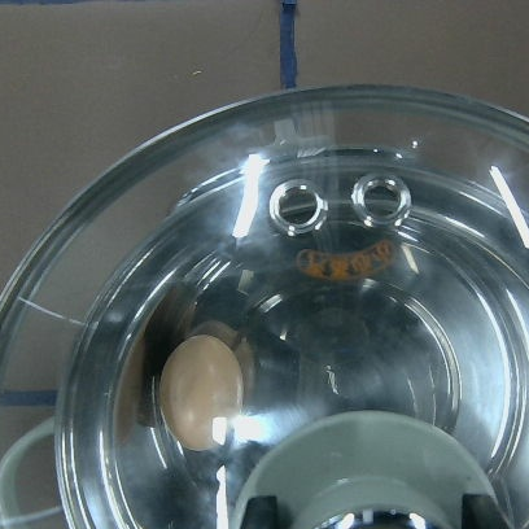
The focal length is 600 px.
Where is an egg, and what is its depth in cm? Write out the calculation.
Position in the image: (201, 381)
Edge pixels: (160, 392), (243, 392)
Apparent size = 243 - 160 = 83 px
Actual size ≈ 3.5 cm
Distance = focal length * actual size / apparent size = 600 * 3.5 / 83 = 25.3 cm
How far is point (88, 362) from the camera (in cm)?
22.1
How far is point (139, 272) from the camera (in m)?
0.224
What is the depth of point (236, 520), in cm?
16.2
